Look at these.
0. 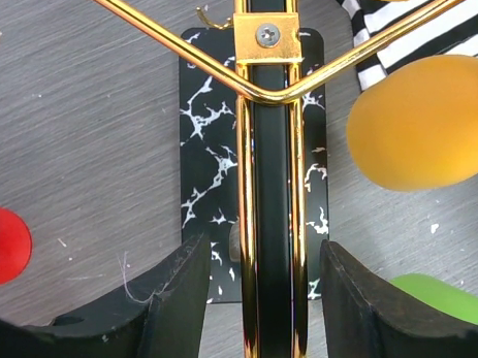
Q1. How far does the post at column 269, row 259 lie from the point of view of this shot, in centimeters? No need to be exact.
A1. 12cm.

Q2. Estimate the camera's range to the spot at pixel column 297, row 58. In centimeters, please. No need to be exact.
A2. 12cm.

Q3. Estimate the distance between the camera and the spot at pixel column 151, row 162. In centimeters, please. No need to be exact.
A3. 40cm.

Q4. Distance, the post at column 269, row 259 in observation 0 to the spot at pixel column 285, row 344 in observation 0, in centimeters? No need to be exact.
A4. 3cm.

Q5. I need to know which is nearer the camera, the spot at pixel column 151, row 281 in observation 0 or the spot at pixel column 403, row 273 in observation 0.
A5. The spot at pixel column 151, row 281 in observation 0.

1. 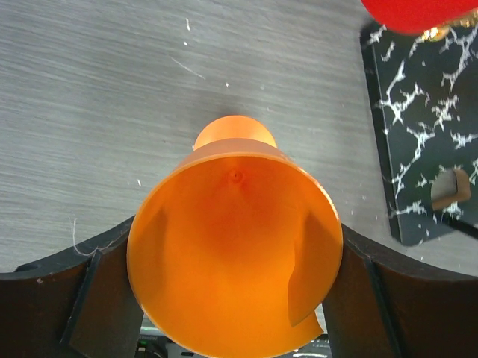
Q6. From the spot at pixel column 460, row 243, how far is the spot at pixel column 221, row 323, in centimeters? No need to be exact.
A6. 41cm.

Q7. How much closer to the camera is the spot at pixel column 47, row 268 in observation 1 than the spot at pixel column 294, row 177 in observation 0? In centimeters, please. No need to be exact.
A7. 5cm.

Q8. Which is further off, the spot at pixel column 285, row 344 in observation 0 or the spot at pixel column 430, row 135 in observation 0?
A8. The spot at pixel column 430, row 135 in observation 0.

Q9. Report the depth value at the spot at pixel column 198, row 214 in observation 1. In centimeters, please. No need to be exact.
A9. 15cm.

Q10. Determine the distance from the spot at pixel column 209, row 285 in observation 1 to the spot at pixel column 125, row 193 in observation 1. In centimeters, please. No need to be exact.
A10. 21cm.

